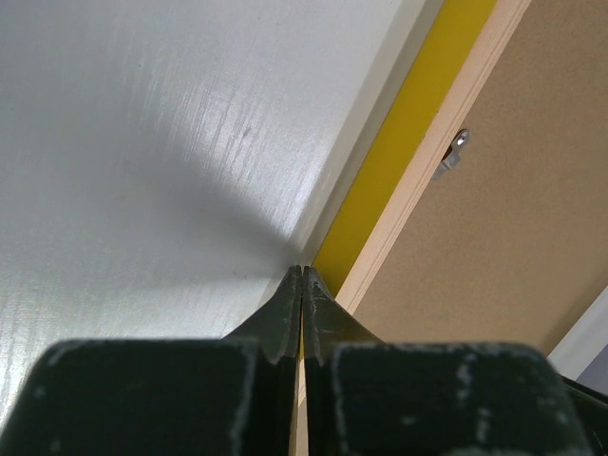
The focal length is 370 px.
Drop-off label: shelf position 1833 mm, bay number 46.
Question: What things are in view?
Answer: A black gripper, a pale smooth surface, a yellow strip with a light wooden edge, a brown board and a small metal fitting are in view.

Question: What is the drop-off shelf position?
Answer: The drop-off shelf position is 1833 mm.

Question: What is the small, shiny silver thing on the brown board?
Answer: It is a small metal fitting that looks like a clip or hanger.

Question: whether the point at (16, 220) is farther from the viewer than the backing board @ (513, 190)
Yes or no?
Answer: no

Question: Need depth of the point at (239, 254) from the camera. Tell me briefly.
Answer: 0.133m or so.

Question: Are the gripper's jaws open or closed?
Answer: The gripper's jaws are closed, with their tips together.

